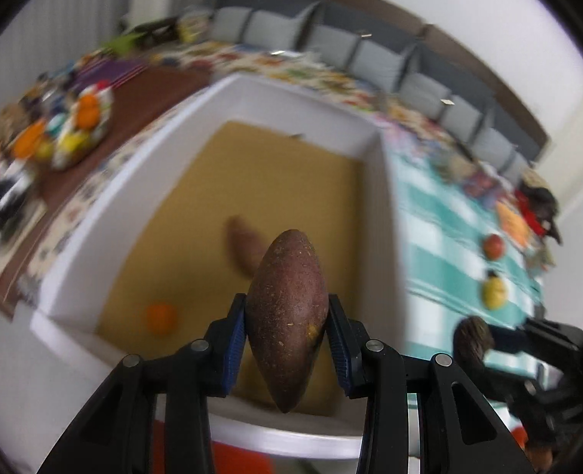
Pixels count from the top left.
The distance between the lens and the orange at column 160, row 318 is 8.0in.
The white box at column 380, row 185 appears at a camera distance of 12.9in.
The camera is separated from the spot at column 391, row 77 by 39.3in.
Looking at the spot at column 427, row 78 and the spot at column 306, row 117, the camera sits closer to the spot at column 306, row 117.
The spot at column 162, row 377 sits 2.4in from the camera.
The distance separating the orange at column 160, row 318 and the white box at column 380, row 185 is roughly 13.0in.
Measured point to point, the spot at column 273, row 386 and the spot at column 111, row 316 are 8.6in apart.
